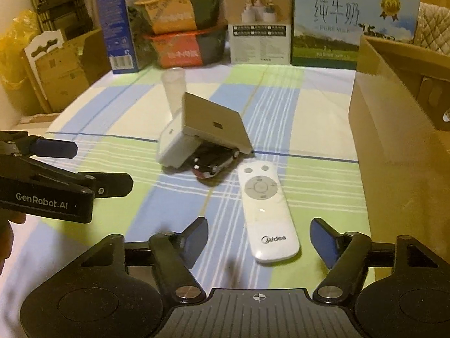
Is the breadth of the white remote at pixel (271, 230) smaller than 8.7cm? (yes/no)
yes
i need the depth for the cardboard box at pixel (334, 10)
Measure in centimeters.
39.4cm
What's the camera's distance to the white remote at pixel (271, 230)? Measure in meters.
0.202m
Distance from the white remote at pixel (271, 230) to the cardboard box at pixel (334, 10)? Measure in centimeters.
43.1cm
